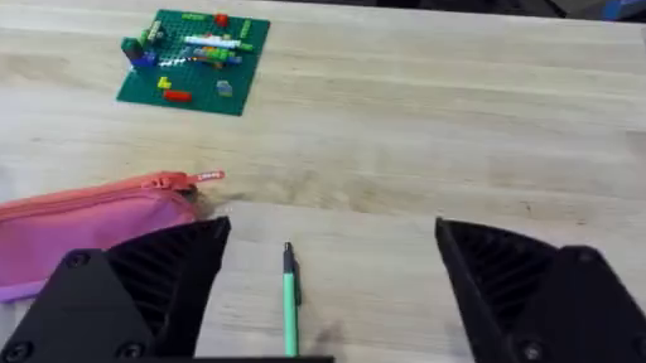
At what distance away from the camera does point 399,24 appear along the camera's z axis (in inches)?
24.62

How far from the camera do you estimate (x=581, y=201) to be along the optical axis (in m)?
0.491

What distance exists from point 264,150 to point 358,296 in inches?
7.93

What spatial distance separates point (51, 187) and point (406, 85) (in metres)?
0.434

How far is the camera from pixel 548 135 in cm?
53.3

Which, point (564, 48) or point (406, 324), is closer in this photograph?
point (406, 324)

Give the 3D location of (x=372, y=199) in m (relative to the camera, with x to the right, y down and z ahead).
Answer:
(0.054, 0.020, 0.503)

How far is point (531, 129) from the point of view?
53.7 centimetres

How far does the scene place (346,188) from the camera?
511 mm

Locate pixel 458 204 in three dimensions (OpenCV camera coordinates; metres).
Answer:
(0.146, 0.025, 0.495)

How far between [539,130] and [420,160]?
146mm

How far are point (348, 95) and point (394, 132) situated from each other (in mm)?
78

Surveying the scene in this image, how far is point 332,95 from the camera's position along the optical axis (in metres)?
0.574

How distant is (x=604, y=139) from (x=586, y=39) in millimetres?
157

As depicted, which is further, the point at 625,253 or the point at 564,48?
the point at 564,48

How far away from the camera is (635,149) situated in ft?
1.704

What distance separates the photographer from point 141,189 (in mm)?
422

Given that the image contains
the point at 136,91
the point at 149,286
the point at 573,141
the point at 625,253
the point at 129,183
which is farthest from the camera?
the point at 136,91

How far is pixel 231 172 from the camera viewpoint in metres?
0.527

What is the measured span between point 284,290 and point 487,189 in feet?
0.800

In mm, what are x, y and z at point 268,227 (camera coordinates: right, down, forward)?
(-58, 49, 492)

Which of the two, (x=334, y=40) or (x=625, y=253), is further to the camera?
(x=334, y=40)

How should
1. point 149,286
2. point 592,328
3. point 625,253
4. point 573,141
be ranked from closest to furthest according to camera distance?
1. point 592,328
2. point 149,286
3. point 625,253
4. point 573,141
